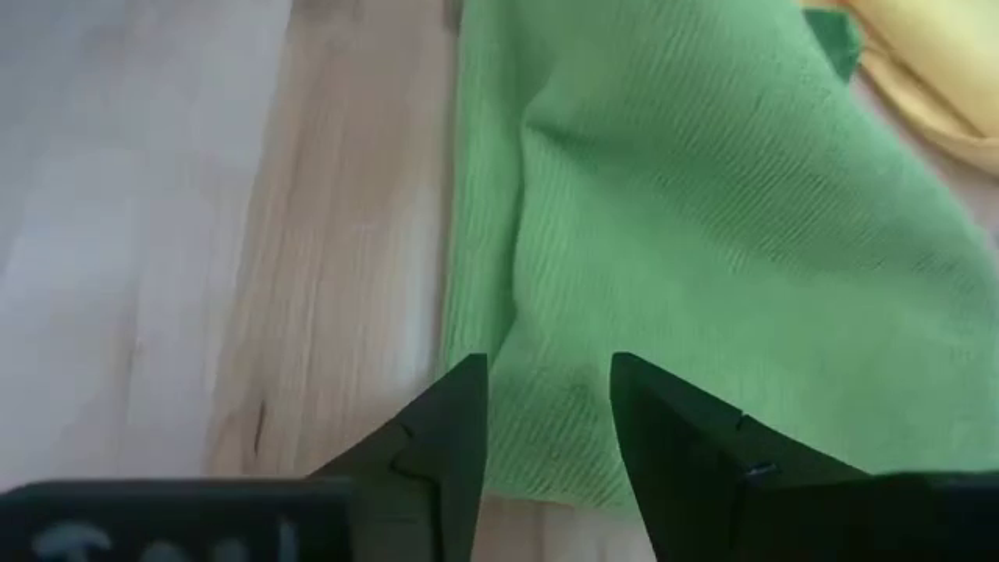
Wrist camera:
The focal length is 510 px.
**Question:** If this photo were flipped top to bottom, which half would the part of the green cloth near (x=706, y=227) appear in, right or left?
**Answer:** right

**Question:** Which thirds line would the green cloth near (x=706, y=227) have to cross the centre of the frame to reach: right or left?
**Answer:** left

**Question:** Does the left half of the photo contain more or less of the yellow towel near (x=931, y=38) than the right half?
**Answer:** less

